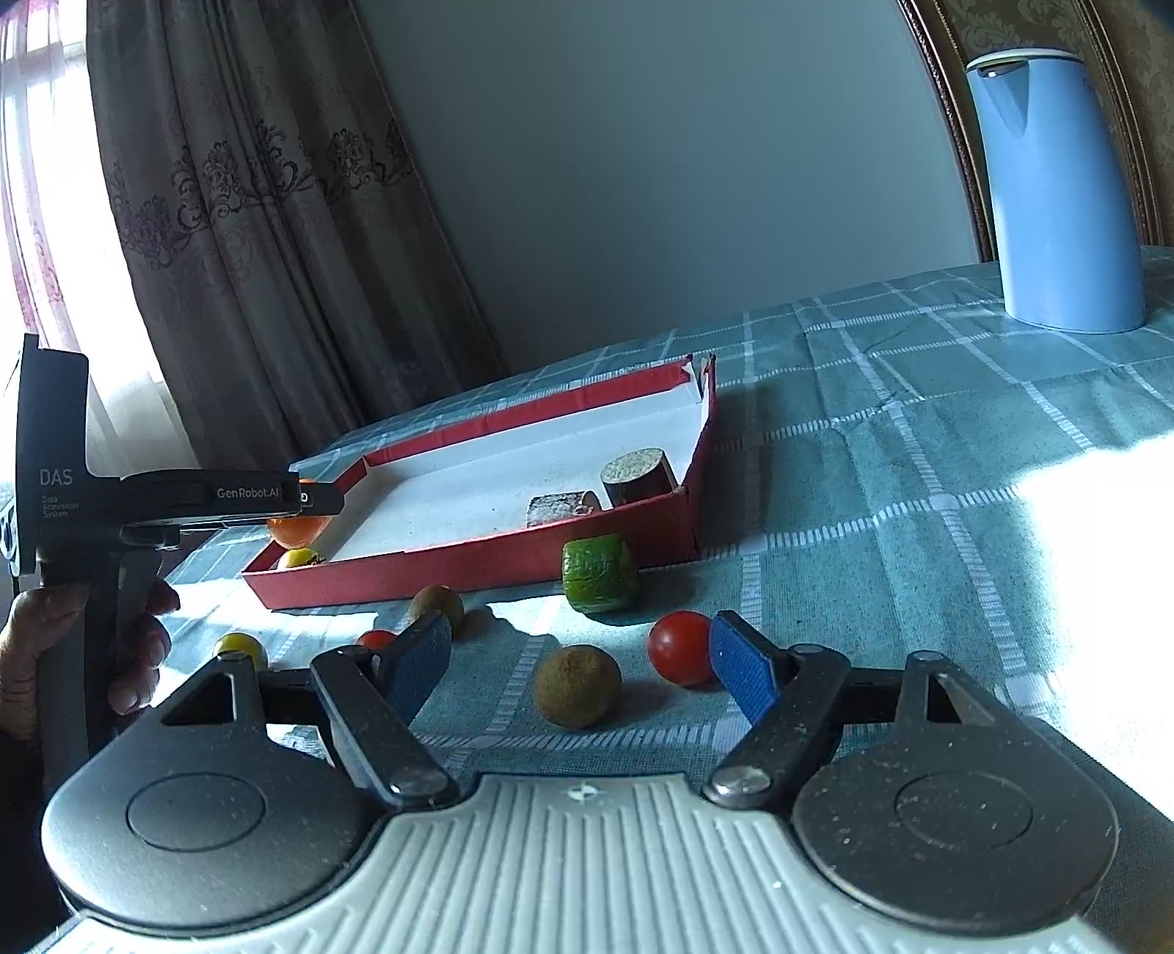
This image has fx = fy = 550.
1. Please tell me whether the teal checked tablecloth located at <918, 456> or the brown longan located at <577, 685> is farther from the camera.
the teal checked tablecloth
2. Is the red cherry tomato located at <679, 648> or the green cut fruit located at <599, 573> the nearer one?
the red cherry tomato
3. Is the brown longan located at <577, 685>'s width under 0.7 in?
no
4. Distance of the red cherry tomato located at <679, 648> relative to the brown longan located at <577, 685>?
3.4 cm
